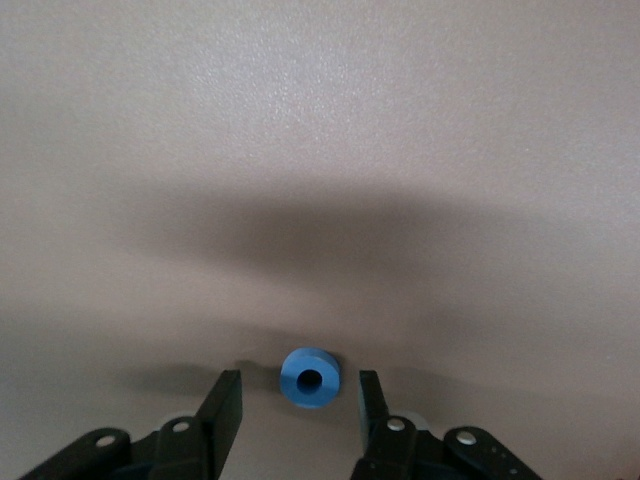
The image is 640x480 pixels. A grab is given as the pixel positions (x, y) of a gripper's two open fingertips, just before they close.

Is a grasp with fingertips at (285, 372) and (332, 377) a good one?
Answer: No

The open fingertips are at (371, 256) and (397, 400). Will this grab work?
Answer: No

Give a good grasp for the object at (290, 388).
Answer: [[254, 373], [363, 376]]

